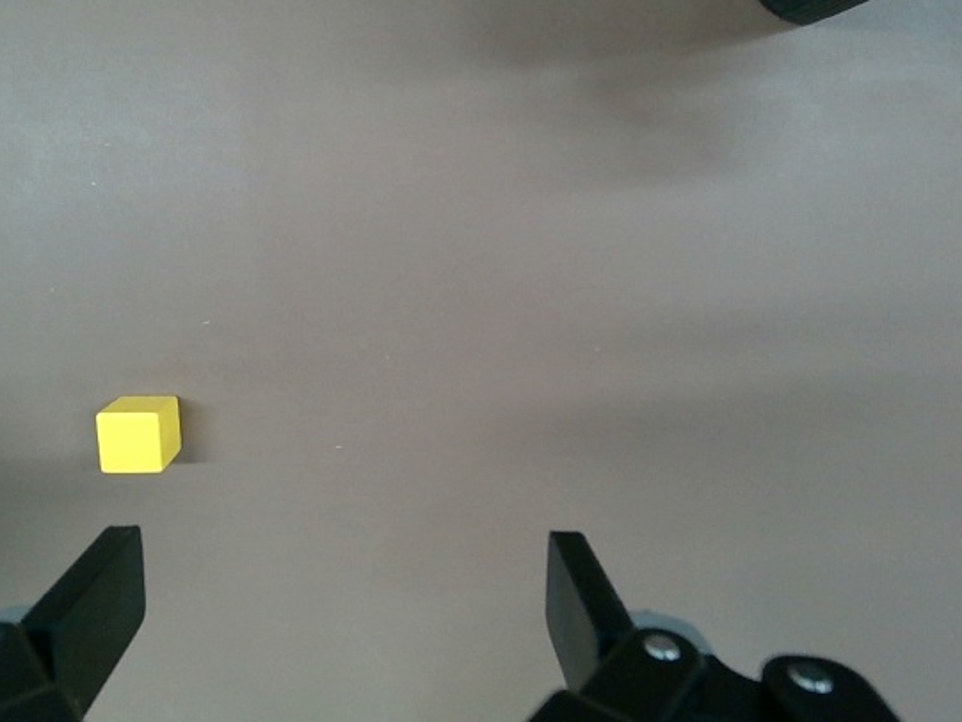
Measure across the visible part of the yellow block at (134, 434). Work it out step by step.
True size ≈ 6.4 cm
Opposite edges: (98, 434), (180, 434)
Size in pixels = 180 - 98 = 82 px
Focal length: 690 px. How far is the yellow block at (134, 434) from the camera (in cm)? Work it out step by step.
Distance = focal length * true size / size in pixels = 690 * 6.4 / 82 = 53.9 cm
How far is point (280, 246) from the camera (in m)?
0.561
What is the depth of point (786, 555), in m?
0.592
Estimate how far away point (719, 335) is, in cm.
56.6
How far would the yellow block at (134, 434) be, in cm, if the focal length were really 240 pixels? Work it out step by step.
Distance = focal length * true size / size in pixels = 240 * 6.4 / 82 = 18.7 cm
